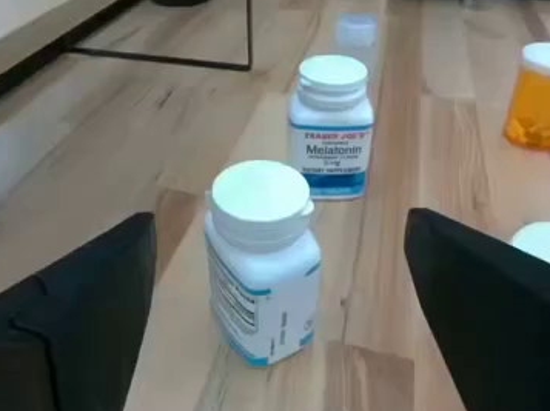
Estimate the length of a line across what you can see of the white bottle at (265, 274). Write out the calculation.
Actual span ≈ 8.9 cm
Edges: (255, 162), (273, 361)
Span in pixels = √((273 - 255)² + (361 - 162)²) = 200 px
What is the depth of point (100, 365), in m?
0.08
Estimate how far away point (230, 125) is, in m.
0.40
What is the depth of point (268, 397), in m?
0.21
